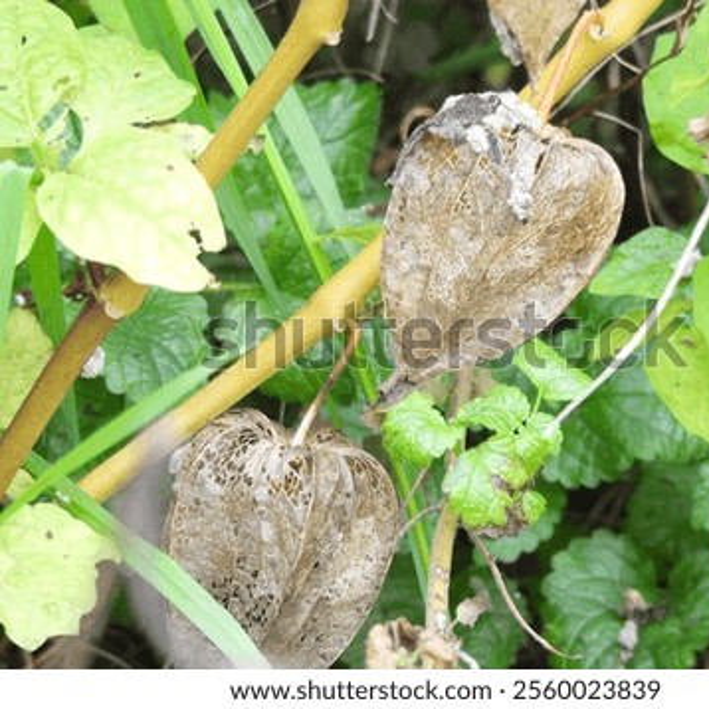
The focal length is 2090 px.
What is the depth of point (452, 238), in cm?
33.4
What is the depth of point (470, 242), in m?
0.33
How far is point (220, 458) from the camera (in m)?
0.35
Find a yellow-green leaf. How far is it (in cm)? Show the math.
Position in the image: (135, 208)
Endpoints: (50, 173), (218, 250)
Size in the image = √((218 - 50)² + (250 - 173)²) = 185 px
Actual size ≈ 2.8 cm
Distance from the camera = focal length × actual size / size in the image = 2090 × 2.8 / 185 = 31.6 cm
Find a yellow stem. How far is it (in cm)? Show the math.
Position in the image: (242, 371)
Endpoints: (92, 494), (381, 240)
Size in the image = √((381 - 92)² + (494 - 240)²) = 385 px
Actual size ≈ 6.6 cm
Distance from the camera = focal length × actual size / size in the image = 2090 × 6.6 / 385 = 35.8 cm
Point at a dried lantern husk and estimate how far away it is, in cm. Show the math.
Position in the image: (488, 232)
Endpoints: (397, 395), (547, 125)
Size in the image = √((547 - 397)² + (395 - 125)²) = 309 px
Actual size ≈ 4.9 cm
Distance from the camera = focal length × actual size / size in the image = 2090 × 4.9 / 309 = 33.1 cm
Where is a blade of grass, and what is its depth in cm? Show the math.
Position in the image: (159, 573)
Endpoints: (30, 456), (266, 668)
Size in the image = √((266 - 30)² + (668 - 456)²) = 317 px
Actual size ≈ 5.2 cm
Distance from the camera = focal length × actual size / size in the image = 2090 × 5.2 / 317 = 34.3 cm
